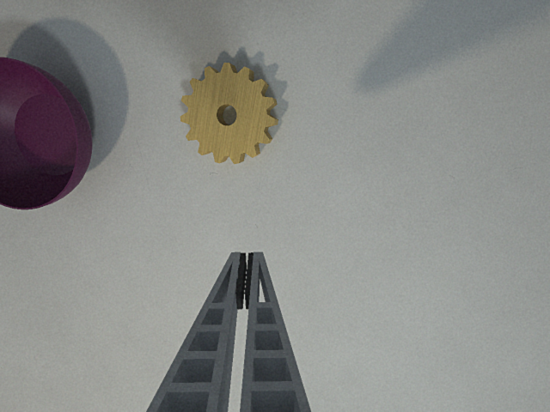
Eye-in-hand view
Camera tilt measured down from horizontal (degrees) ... 74
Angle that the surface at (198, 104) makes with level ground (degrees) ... 0
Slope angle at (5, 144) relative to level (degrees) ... 42
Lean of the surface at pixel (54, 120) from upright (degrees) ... 90
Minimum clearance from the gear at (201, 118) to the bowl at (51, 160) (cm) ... 5
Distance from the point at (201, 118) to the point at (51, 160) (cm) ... 11
